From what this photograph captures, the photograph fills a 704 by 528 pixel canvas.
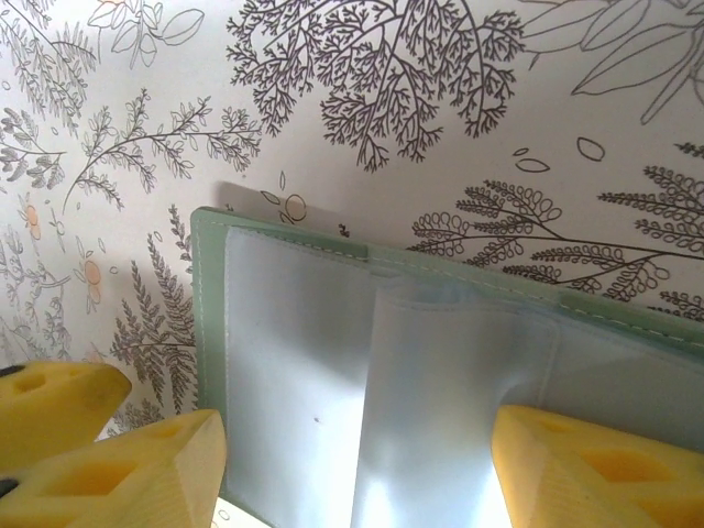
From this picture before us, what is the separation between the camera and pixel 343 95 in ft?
0.340

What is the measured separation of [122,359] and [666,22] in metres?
0.213

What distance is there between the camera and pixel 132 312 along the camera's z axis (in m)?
0.178

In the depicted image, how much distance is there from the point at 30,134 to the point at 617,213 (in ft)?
0.784

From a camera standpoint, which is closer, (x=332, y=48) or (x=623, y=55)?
(x=623, y=55)

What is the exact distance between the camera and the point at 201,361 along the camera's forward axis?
14.1 cm

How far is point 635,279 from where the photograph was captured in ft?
0.255

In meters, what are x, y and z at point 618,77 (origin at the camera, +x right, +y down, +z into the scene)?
(0.046, -0.032, 0.073)

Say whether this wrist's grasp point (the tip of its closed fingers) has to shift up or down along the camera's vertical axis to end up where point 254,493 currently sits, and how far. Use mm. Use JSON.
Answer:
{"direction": "down", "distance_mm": 41}

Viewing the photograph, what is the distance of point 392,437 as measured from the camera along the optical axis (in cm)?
10.3

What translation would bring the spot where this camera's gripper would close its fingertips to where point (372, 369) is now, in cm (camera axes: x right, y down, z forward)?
(0.3, -1.0, 1.0)

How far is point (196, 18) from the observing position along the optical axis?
0.126 m

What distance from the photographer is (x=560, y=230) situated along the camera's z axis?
0.083 m

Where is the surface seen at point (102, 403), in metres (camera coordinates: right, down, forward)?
(-0.098, 0.054, 0.166)

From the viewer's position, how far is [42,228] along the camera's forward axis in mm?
210

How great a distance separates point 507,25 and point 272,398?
0.362 feet

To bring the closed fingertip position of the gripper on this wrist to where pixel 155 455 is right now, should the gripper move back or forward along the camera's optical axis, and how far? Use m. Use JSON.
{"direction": "back", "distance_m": 0.023}

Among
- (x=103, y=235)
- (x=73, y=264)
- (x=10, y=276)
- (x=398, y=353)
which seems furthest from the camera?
(x=10, y=276)

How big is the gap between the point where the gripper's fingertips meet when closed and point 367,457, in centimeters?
2.1

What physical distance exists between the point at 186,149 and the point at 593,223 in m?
0.120

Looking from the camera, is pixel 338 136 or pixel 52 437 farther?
pixel 52 437

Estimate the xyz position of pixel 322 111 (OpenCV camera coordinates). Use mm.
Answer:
(-8, -38, 108)

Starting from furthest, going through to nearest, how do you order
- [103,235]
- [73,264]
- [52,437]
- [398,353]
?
1. [73,264]
2. [103,235]
3. [52,437]
4. [398,353]

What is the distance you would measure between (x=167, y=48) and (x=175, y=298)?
0.085 meters

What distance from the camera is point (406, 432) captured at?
10.1cm

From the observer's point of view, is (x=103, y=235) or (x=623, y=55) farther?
(x=103, y=235)

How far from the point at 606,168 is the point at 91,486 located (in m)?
0.105
